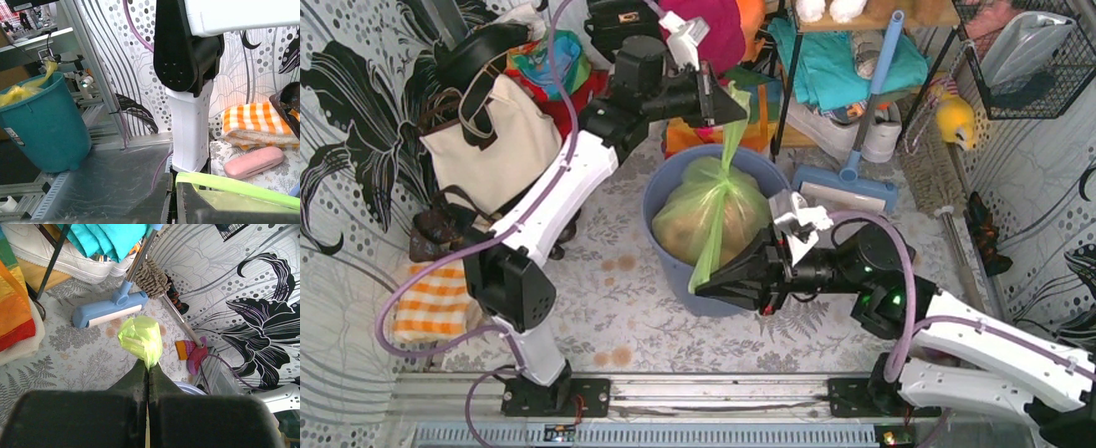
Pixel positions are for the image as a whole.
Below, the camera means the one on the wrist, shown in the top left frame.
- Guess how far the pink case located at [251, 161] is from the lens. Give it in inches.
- Roughly 25.1 in.
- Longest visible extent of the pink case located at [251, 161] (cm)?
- 16.5 cm end to end.
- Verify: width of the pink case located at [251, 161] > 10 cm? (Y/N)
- N
